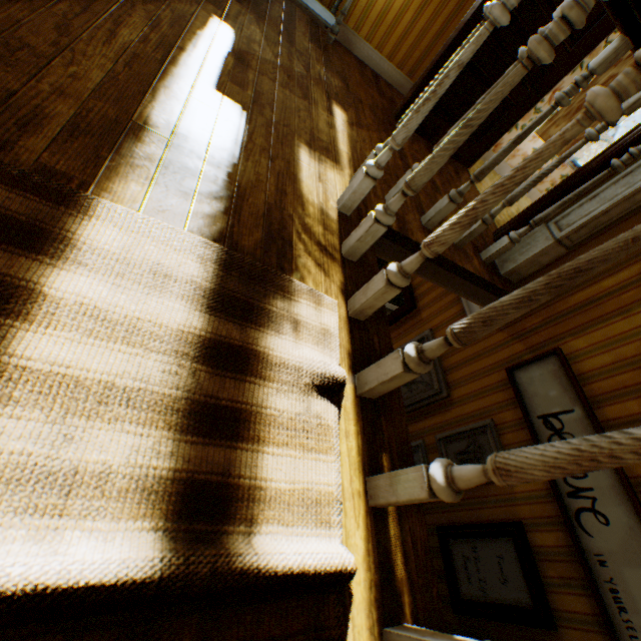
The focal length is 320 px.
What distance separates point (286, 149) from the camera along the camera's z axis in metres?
1.72

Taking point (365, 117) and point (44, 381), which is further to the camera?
point (365, 117)

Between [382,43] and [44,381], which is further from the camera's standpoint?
[382,43]

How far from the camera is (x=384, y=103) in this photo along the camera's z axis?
3297 millimetres

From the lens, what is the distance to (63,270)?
77cm

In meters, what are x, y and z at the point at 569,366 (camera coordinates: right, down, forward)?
(1.77, 0.32, 2.28)

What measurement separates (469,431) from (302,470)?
2386mm

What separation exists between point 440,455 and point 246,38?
3.61 meters

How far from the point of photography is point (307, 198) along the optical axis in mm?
1595

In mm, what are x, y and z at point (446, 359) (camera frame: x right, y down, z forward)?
(1253, 384, 3195)

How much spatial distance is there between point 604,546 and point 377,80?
452 centimetres

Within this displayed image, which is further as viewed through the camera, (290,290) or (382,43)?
(382,43)

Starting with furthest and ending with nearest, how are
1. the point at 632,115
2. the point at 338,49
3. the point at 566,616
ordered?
the point at 632,115
the point at 338,49
the point at 566,616

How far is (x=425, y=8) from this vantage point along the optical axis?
11.0 feet

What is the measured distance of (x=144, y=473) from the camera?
2.19ft

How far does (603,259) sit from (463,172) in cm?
362

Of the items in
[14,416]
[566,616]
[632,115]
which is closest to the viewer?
[14,416]

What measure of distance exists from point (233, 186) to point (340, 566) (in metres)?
1.33

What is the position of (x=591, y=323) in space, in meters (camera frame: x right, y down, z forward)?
(1.90, 0.02, 2.24)

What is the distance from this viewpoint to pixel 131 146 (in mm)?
1131

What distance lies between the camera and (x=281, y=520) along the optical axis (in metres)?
0.77

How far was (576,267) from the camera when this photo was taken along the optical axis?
2.17ft

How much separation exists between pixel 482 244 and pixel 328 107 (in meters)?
1.67
